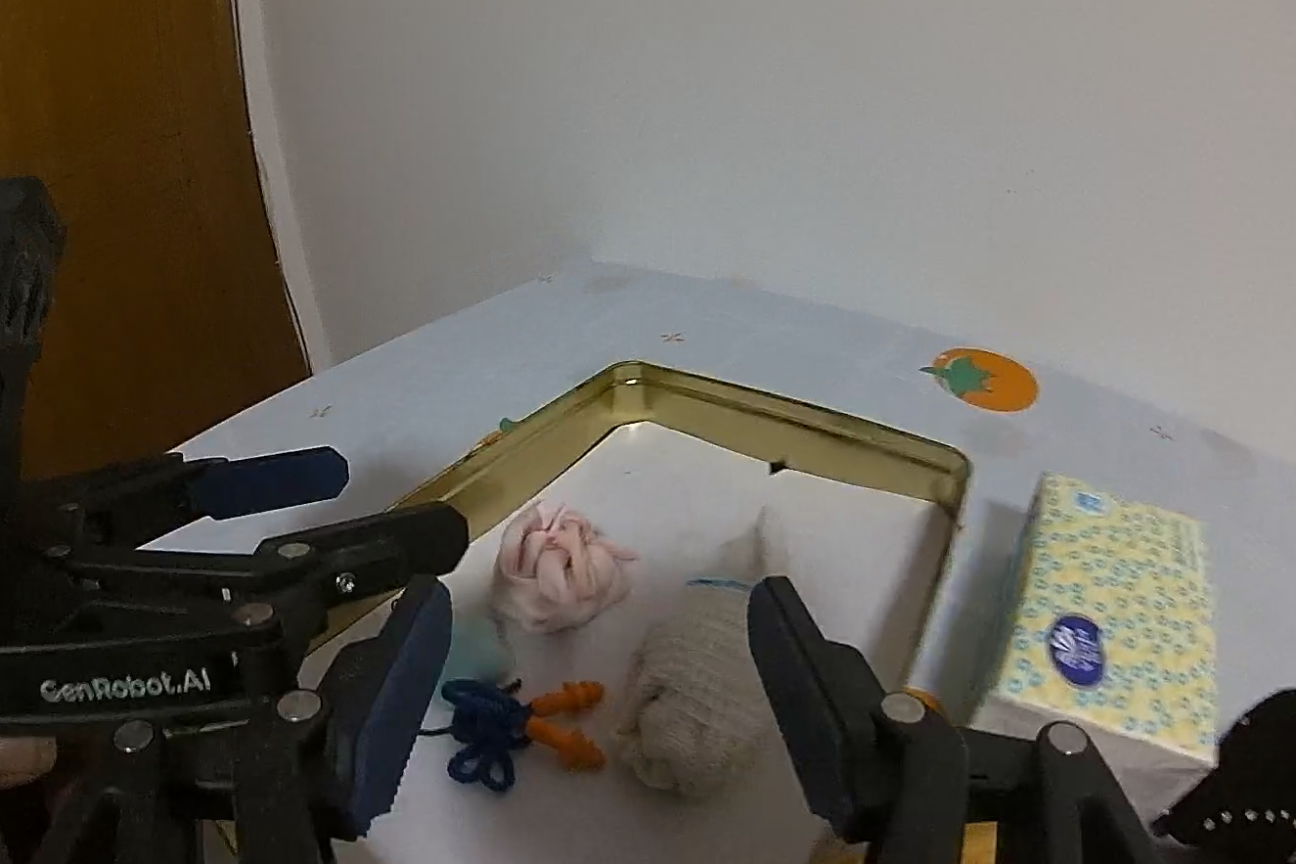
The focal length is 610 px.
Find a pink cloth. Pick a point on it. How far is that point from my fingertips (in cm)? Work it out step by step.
Where the fingertips would meet: pixel (605, 600), depth ≈ 12.9 cm
Pink cloth: pixel (559, 571), depth ≈ 21.0 cm
Forward = object depth - fingertip depth = 21.0 - 12.9 = 8.1 cm
Right of the fingertips ≈ -1.5 cm
Down from the fingertips ≈ 1.2 cm
Distance = √(forward² + right² + down²) = √(8.1² + (-1.5)² + 1.2²) = 8.3 cm
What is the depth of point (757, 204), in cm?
48.5
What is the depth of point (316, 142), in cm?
109.1
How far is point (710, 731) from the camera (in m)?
0.148
